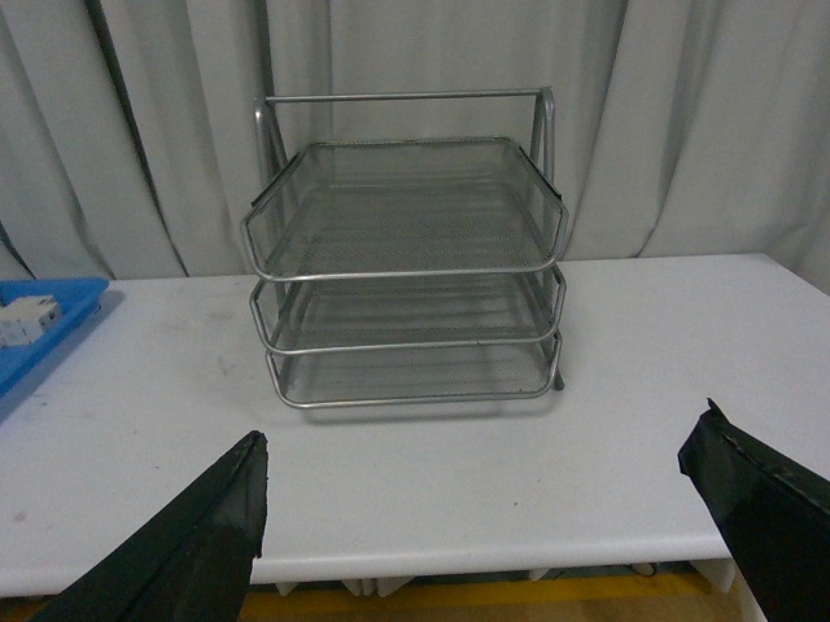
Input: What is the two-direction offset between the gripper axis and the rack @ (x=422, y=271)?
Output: 0.4 centimetres to the left, 10.2 centimetres down
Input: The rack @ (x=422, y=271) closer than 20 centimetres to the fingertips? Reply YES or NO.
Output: NO
